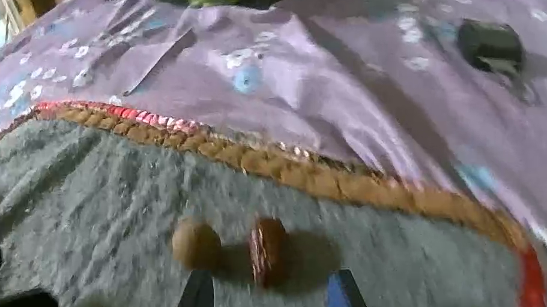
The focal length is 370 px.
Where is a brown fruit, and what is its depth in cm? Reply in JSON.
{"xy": [197, 247], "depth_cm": 15.2}
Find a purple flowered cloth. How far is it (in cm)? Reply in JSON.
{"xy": [207, 68], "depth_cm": 27.8}
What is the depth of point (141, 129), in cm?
22.5
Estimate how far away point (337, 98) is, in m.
0.213
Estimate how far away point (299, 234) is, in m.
0.165
